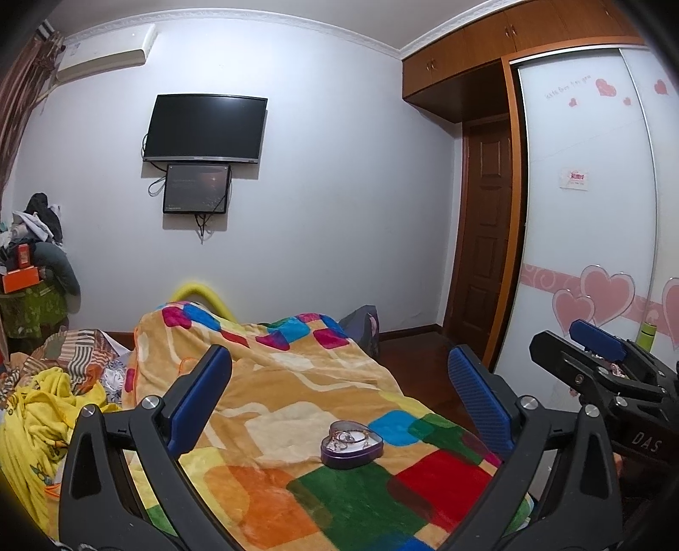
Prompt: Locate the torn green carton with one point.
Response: No torn green carton in this image

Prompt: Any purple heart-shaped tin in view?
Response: Yes

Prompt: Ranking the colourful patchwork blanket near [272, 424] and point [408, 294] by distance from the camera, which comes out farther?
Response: Point [408, 294]

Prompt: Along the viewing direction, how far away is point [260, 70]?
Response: 1.29 m

